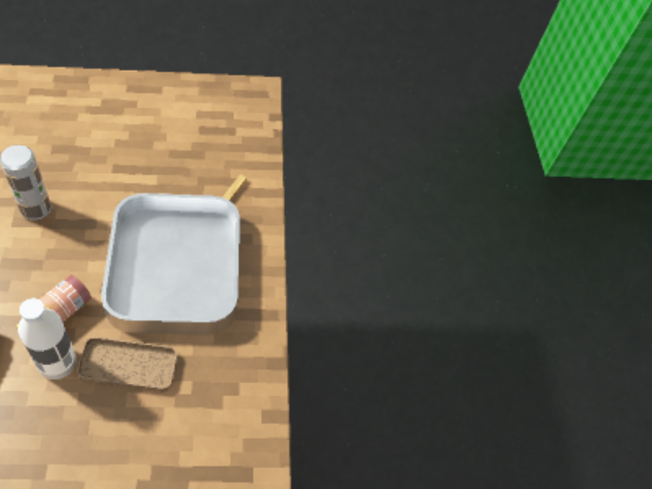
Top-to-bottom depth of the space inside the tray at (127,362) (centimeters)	1.1 cm
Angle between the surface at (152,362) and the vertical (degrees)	90 degrees
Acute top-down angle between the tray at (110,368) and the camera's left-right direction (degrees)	4 degrees
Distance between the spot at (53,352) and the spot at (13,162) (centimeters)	32.0 cm
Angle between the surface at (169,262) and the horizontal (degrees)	0 degrees
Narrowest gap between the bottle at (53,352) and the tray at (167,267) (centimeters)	7.0 cm
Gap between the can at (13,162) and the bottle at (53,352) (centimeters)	24.6 cm
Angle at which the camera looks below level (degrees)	53 degrees
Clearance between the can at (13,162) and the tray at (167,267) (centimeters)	12.0 cm
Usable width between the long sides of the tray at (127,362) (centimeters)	6.5 cm
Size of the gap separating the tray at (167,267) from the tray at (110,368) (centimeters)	2.1 cm
